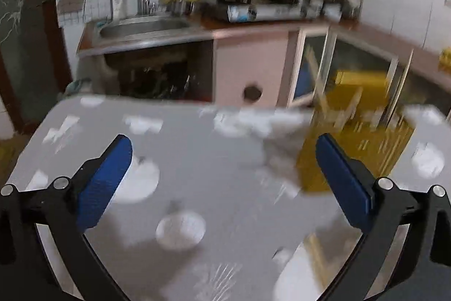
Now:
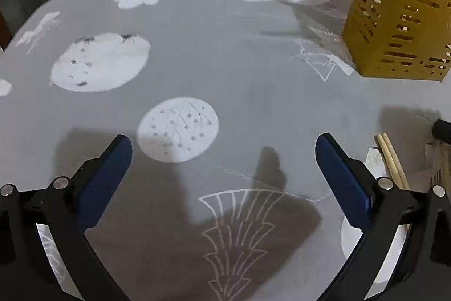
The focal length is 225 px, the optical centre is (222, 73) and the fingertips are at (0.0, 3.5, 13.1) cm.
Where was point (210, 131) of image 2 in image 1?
[200, 233]
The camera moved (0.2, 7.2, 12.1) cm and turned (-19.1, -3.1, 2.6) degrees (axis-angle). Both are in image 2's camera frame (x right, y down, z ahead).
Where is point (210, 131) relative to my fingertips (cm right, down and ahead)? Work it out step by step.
In image 1: (200, 233)
Lens distortion: too large to triangulate
Depth by eye ≈ 16.0 cm
Right of the camera = (x − centre x) × depth ÷ focal length = (210 − 222) × 16.0 ÷ 225 = -0.9 cm
Down from the camera = (y − centre y) × depth ÷ focal length = (131 − 73) × 16.0 ÷ 225 = 4.1 cm
Offset = (right, down, depth) − fingertips = (-0.9, 4.1, 16.0) − (0.0, 3.5, 13.1) = (-0.9, 0.6, 2.9) cm
Between the fingers? no
